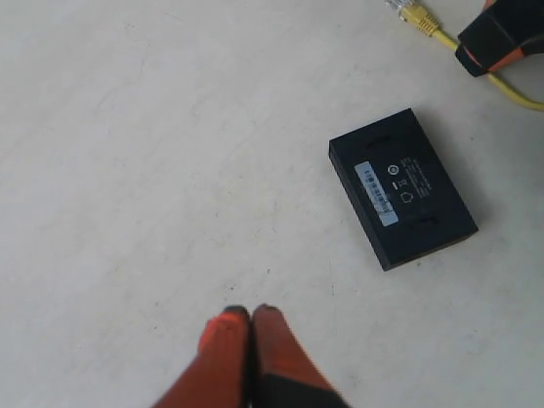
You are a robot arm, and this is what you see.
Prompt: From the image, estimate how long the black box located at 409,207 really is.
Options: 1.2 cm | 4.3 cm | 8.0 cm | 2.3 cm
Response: 8.0 cm

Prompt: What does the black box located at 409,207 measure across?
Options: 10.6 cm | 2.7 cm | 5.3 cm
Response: 5.3 cm

